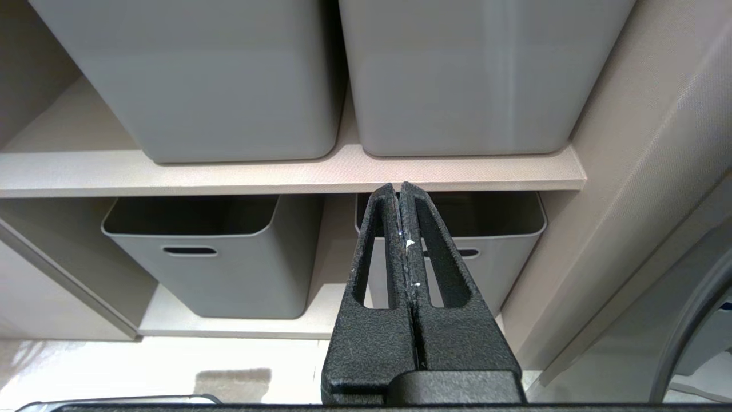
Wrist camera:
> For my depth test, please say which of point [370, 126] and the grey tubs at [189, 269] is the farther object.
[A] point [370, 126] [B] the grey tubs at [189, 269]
B
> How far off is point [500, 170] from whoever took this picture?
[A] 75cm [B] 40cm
B
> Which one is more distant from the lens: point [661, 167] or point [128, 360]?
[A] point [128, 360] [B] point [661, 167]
A
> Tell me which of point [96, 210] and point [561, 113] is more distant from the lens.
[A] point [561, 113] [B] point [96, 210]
B
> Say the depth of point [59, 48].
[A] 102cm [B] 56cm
B
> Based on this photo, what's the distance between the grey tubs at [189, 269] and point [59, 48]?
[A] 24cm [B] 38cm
B
